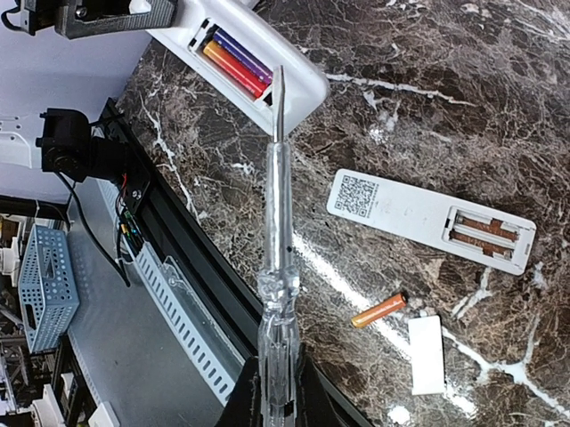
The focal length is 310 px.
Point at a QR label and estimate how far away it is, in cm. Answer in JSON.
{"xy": [354, 199], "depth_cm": 21.4}
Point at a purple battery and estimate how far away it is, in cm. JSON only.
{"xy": [223, 39], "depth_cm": 14.2}
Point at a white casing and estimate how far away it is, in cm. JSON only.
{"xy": [416, 213], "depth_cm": 18.8}
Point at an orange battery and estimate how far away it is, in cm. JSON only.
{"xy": [396, 302], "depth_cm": 19.9}
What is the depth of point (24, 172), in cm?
49.6
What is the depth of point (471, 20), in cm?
18.5
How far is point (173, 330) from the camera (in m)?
0.338
